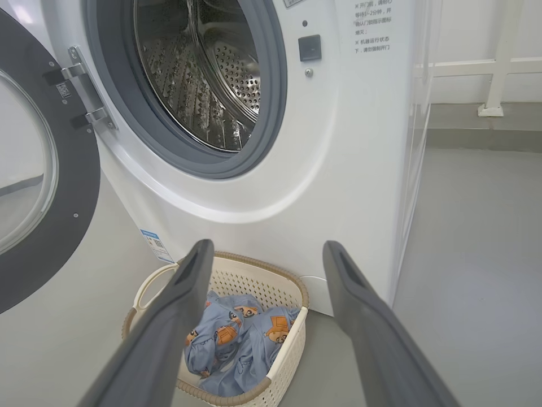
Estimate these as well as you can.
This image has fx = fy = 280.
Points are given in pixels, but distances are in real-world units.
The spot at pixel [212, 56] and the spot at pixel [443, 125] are 824 millimetres apart.
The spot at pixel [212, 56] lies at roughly 755 millimetres from the camera.
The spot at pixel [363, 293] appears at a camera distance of 79 millimetres.
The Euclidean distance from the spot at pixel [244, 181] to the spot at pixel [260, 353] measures 277 millimetres.
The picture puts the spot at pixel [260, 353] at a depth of 424 millimetres.
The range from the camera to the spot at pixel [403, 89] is 263 millimetres.
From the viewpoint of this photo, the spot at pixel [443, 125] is 1026 millimetres away.
